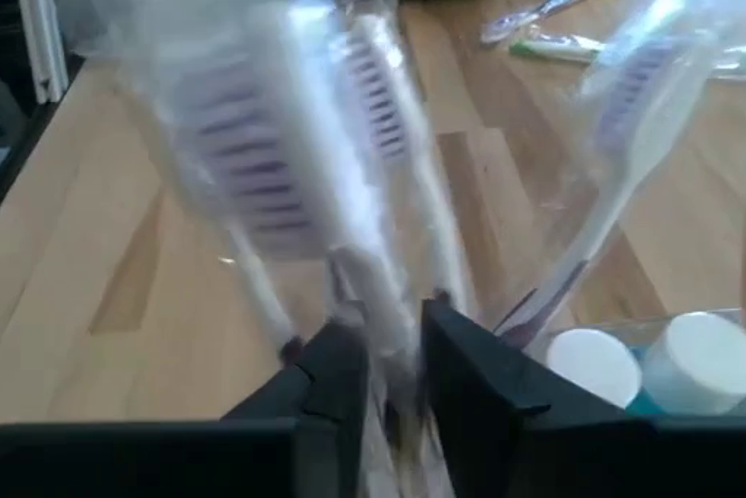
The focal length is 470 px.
how do i move the hand so it points straight at the toothbrush @ x=652, y=98, left/right and up/down
right by 57 mm and up by 48 mm
What's the along-axis gap between the gripper tips and the toothbrush @ x=652, y=98?
15 mm
